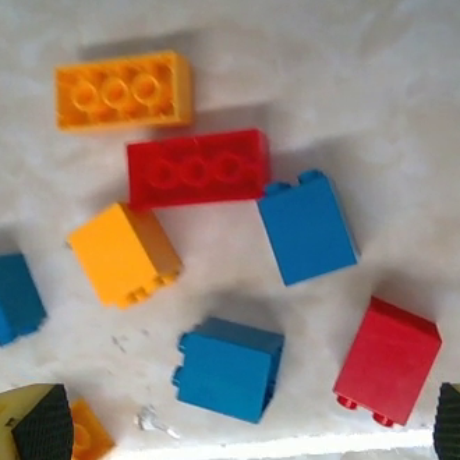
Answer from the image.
Query: If the yellow brick at (126,253) were slid right in the camera's view with the gripper held still, would the two get closer?
[a] no [b] yes
Result: [b] yes
Query: Which object has less sideways clearance from the picture's right border, the blue brick at (301,215) or the long red lego at (392,357)?
[a] the blue brick [b] the long red lego
Result: [b] the long red lego
Query: If the blue brick at (301,215) were spun around to face directly away from the small blue lego at (227,372), which side of the picture would it be facing, left or right?
[a] right [b] left
Result: [a] right
Query: If you index the photo as a matrix with rows counted from the top, does the small blue lego at (227,372) sit in a later row than the blue brick at (301,215)?
[a] no [b] yes
Result: [b] yes
Query: From the camera's angle, does the long red lego at (392,357) head right if it's pushed away from the yellow brick at (126,253)?
[a] yes [b] no
Result: [a] yes
